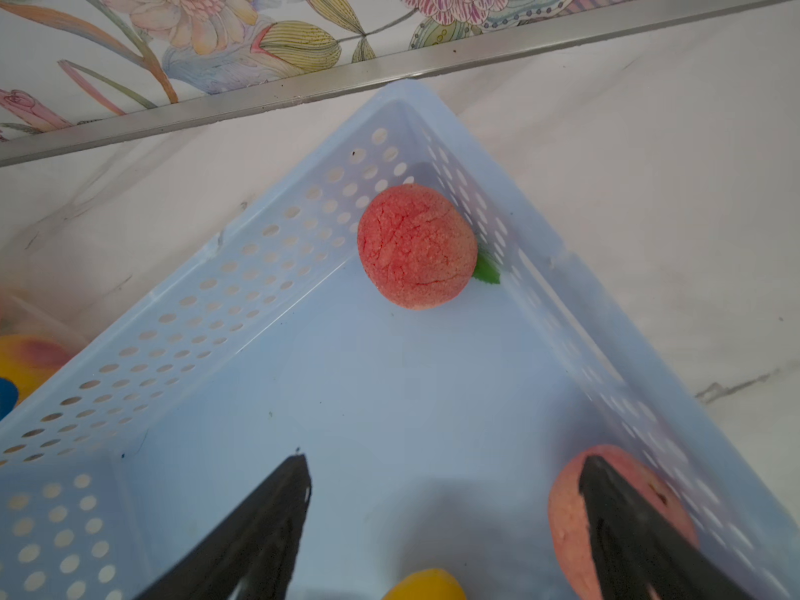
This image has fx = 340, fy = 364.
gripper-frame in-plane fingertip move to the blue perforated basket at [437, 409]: 0.4 cm to the left, then 6.4 cm down
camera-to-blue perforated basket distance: 20.2 cm
